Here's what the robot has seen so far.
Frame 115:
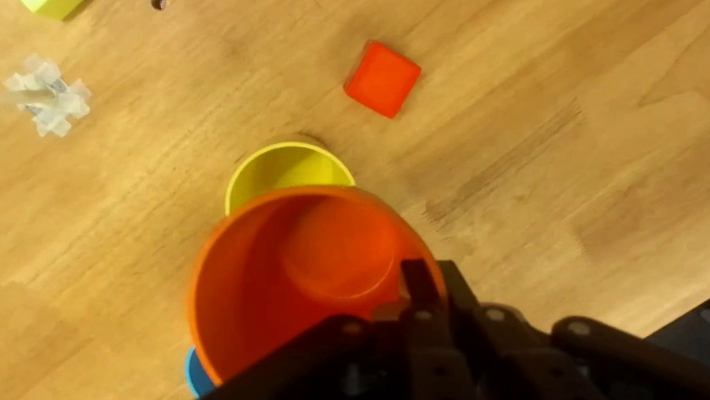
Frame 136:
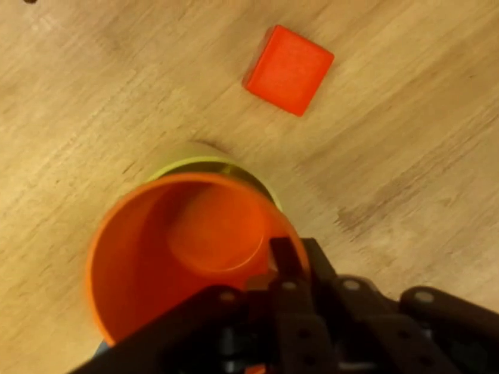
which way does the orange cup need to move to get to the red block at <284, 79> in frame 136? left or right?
right
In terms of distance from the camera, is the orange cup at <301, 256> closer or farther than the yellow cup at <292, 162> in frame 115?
closer
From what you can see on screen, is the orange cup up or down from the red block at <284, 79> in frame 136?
down
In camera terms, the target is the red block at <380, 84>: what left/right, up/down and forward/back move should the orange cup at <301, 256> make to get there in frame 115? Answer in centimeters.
4.3 cm right / 10.5 cm up / 10.0 cm forward
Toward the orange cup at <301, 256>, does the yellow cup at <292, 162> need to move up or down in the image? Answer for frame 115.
down
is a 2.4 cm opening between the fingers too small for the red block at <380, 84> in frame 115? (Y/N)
Y
